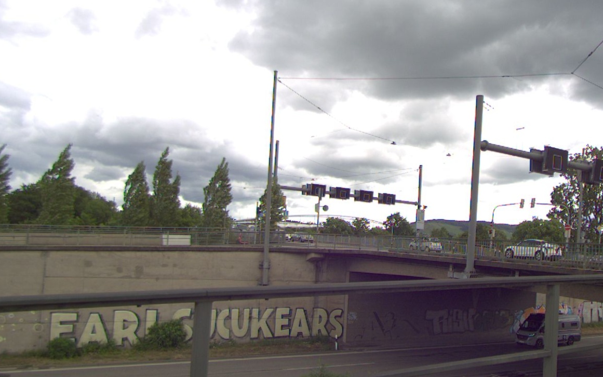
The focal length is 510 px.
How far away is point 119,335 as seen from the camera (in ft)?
103

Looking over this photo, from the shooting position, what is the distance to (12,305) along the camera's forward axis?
96.7 feet

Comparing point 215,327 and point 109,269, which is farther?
point 215,327

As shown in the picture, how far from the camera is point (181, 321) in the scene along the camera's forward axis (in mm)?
32914

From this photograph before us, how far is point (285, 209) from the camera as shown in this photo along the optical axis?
55370 millimetres

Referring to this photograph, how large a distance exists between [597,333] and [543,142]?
28488mm

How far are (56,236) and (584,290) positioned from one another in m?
32.8

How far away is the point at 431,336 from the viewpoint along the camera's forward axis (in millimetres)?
39731

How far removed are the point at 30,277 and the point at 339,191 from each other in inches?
1351

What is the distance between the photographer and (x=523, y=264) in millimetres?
21519

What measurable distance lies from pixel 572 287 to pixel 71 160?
3620cm

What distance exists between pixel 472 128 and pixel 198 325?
20763 mm

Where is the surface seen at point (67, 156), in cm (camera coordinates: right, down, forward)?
(-1779, -225, 4161)

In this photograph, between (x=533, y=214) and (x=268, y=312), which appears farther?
(x=533, y=214)

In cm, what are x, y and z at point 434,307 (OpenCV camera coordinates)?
(1122, 955, 4145)

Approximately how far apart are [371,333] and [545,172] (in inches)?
703

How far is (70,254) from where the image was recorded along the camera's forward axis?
3088 cm

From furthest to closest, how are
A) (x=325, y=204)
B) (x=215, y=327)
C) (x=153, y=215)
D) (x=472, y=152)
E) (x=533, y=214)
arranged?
1. (x=533, y=214)
2. (x=153, y=215)
3. (x=325, y=204)
4. (x=215, y=327)
5. (x=472, y=152)

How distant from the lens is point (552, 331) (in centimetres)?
3901

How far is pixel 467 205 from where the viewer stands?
24.4 m

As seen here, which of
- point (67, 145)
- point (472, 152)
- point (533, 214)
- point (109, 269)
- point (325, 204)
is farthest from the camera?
point (533, 214)

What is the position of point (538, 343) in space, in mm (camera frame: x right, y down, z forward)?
(18613, 11667, 37786)
